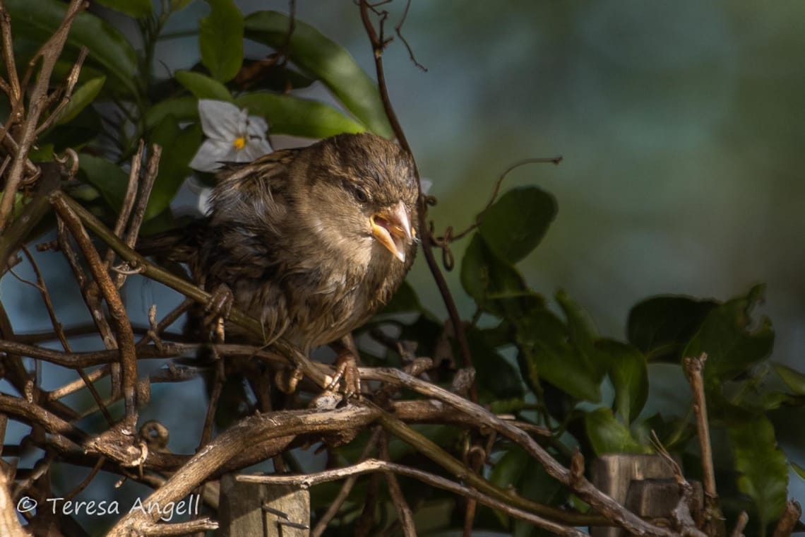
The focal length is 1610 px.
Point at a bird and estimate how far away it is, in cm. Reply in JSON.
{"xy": [306, 239], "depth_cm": 51.7}
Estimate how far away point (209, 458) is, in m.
0.42
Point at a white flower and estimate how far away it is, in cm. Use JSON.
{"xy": [229, 136], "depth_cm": 54.0}
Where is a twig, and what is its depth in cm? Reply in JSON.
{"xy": [110, 302], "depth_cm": 42.8}
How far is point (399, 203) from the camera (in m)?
0.52
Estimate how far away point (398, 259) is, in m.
0.53
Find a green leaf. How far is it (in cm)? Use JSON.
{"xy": [323, 64], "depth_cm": 55.6}
